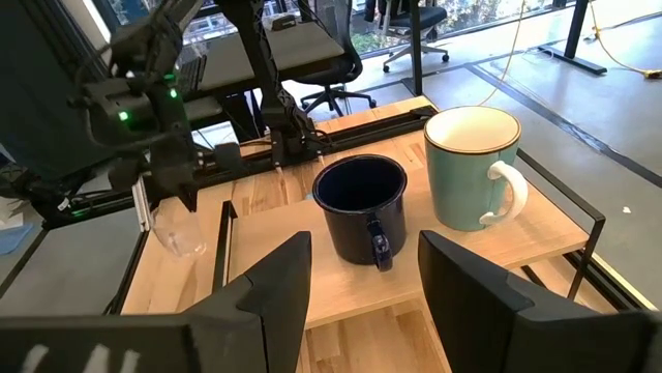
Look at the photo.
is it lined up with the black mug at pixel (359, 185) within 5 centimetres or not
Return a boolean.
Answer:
false
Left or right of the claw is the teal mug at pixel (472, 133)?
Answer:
right
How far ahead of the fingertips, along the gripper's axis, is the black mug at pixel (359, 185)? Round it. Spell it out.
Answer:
twenty-nine centimetres
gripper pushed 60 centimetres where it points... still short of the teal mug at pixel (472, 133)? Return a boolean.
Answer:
false
